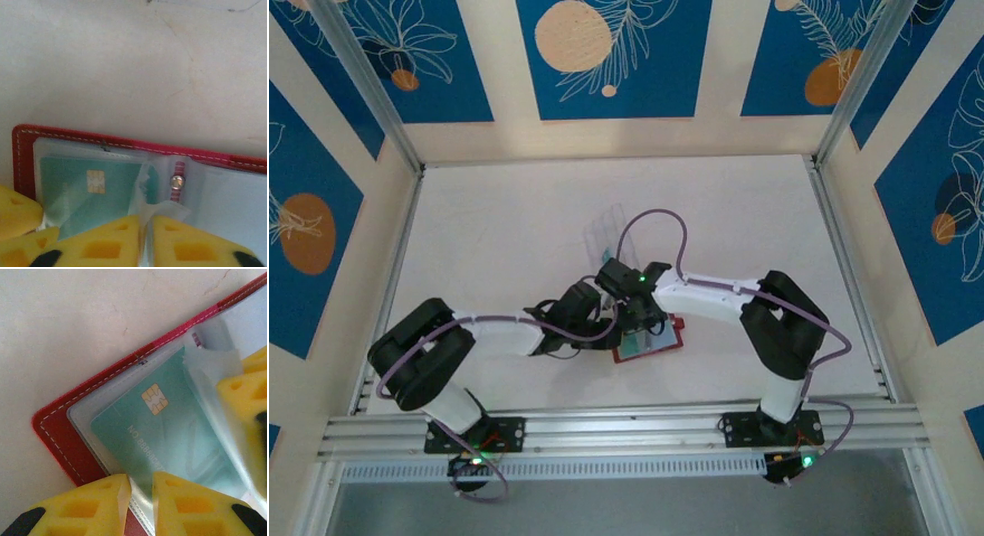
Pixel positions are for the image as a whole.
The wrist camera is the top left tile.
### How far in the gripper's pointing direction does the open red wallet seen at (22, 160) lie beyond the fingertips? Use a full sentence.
Looking down the gripper's axis, the fingertips are behind the open red wallet seen at (22, 160) by 2.8 cm.

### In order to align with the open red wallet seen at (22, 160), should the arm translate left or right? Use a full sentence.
The open red wallet seen at (22, 160) is positioned to the gripper's left.

